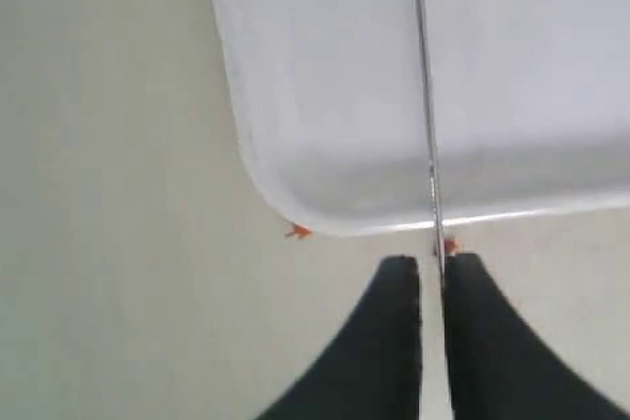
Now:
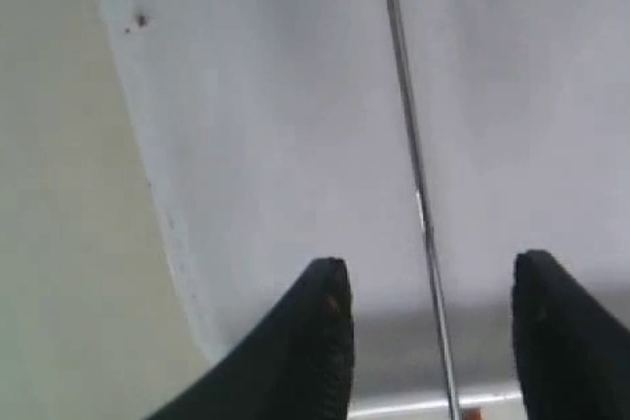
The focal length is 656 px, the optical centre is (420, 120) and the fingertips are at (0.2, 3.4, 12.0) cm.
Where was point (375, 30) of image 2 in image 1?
out of view
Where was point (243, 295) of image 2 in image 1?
[289, 142]
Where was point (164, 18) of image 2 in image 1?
out of view
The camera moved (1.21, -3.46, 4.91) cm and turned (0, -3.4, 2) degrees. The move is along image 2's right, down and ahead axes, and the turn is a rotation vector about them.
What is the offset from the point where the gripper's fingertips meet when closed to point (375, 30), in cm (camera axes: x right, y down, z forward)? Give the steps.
In image 1: out of view, so can't triangulate
Estimated depth: about 13.4 cm
Right of the camera = (x - centre x) * depth / focal length = (375 - 420) * 13.4 / 656 = -0.9 cm
Down from the camera = (y - centre y) * depth / focal length = (30 - 120) * 13.4 / 656 = -1.8 cm
Offset = (right, down, depth) - fingertips = (-0.9, -1.8, 13.4) - (0.2, 3.4, 12.0) = (-1.1, -5.2, 1.4) cm
Between the fingers? no
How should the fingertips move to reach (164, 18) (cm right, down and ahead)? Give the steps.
In image 1: out of view, so can't triangulate
Estimated depth: about 13.3 cm
Right of the camera = (x - centre x) * depth / focal length = (164 - 420) * 13.3 / 656 = -5.2 cm
Down from the camera = (y - centre y) * depth / focal length = (18 - 120) * 13.3 / 656 = -2.1 cm
Offset = (right, down, depth) - fingertips = (-5.2, -2.1, 13.3) - (0.2, 3.4, 12.0) = (-5.4, -5.5, 1.3) cm
Between the fingers? no
